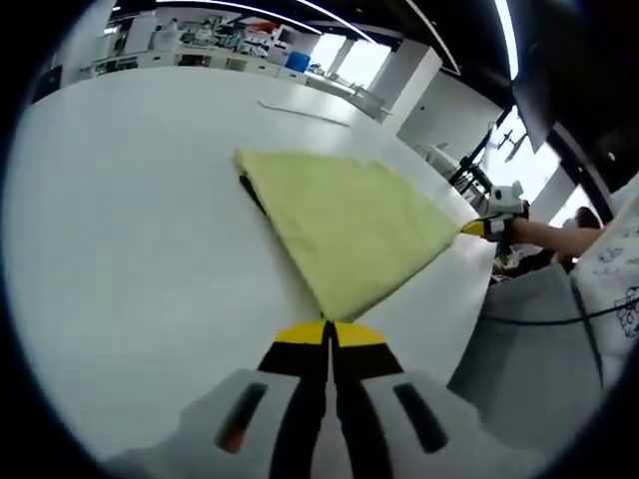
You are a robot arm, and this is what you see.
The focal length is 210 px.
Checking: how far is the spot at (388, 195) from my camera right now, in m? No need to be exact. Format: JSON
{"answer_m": 0.33}

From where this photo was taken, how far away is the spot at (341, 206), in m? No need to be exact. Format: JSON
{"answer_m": 0.24}

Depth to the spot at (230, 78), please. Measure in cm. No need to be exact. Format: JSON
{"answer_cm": 54}

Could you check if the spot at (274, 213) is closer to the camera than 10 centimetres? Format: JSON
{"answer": false}

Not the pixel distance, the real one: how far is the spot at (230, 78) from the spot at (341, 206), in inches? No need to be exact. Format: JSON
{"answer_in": 28}

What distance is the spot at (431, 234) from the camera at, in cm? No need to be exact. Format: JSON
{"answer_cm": 32}

